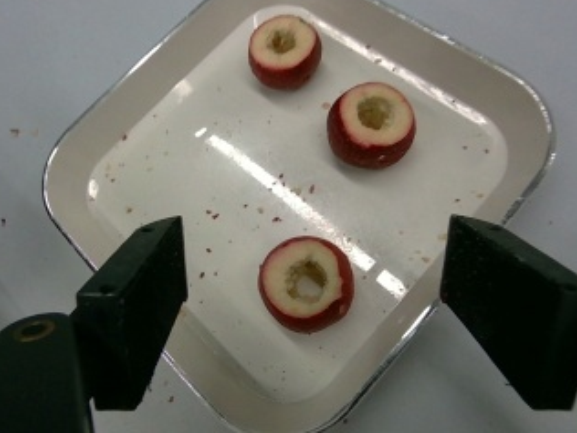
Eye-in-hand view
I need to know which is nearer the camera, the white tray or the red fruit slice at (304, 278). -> red fruit slice
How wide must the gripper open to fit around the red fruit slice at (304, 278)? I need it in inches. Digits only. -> 1.1
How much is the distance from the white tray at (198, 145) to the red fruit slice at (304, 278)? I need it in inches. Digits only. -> 3.0
